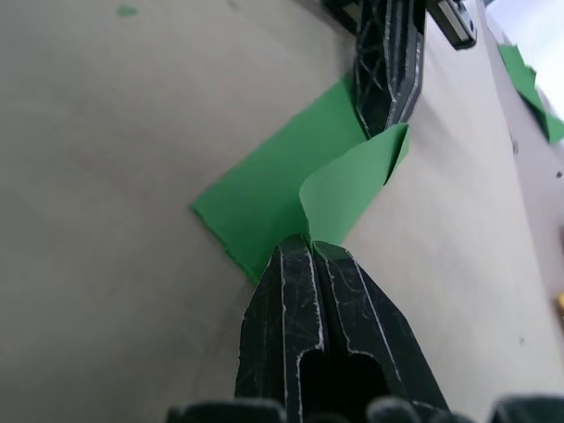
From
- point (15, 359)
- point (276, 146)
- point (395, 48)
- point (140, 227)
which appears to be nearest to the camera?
point (15, 359)

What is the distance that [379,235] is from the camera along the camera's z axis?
14.3cm

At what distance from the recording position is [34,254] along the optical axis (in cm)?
6.8

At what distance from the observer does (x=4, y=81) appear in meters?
0.07

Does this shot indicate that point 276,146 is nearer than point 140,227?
No

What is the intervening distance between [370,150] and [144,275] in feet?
0.33

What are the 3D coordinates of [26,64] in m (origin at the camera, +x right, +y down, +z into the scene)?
(-0.055, -0.032, 0.077)

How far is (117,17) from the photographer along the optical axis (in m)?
0.10

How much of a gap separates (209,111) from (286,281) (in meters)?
0.06

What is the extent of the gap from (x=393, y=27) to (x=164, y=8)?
106 mm

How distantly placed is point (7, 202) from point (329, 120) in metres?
0.12

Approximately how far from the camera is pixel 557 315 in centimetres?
25.5

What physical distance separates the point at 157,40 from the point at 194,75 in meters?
0.01

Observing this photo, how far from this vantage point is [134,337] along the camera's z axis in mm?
74

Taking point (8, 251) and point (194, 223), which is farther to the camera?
point (194, 223)

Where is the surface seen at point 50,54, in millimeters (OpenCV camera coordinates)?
(-53, -36, 81)

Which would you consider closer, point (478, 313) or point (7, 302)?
point (7, 302)

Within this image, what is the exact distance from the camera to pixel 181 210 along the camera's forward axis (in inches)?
3.58

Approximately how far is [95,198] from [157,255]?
0.060 ft

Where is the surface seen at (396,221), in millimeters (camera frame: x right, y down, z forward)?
(49, 4, 155)

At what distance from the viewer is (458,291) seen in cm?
16.9

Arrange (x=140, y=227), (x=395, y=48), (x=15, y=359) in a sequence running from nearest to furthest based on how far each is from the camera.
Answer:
(x=15, y=359)
(x=140, y=227)
(x=395, y=48)

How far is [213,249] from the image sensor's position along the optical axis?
94 millimetres
